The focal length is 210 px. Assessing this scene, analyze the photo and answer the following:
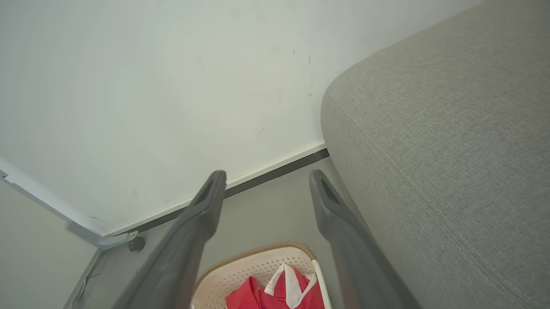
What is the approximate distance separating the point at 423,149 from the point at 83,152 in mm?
934

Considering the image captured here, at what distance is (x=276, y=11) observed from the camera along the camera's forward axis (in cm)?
49.2

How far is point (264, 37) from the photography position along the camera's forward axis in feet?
1.721

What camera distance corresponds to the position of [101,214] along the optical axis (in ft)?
2.820

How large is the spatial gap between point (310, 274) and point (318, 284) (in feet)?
0.105

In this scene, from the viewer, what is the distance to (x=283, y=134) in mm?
700

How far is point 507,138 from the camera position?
6.98 inches

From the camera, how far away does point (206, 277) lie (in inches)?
18.48

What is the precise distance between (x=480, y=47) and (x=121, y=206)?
1.129 meters

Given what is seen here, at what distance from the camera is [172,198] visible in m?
0.846

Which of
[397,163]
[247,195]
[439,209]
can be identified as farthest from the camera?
[247,195]

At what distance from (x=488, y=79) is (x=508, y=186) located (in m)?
0.145

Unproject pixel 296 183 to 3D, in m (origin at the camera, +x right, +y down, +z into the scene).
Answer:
(0.073, 0.051, 0.760)

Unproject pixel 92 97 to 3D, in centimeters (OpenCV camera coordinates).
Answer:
(-52.9, -20.9, 57.6)

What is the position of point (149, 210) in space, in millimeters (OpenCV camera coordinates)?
(-539, 175, 875)

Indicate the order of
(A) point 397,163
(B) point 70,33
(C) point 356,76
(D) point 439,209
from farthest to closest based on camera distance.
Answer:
(B) point 70,33, (C) point 356,76, (A) point 397,163, (D) point 439,209

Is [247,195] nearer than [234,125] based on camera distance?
No

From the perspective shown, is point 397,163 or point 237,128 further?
point 237,128

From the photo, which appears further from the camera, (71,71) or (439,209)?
(71,71)

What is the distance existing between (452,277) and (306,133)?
577 millimetres

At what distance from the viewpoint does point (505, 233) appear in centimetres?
14.9

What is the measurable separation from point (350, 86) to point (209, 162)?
536mm

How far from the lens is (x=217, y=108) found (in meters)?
0.628
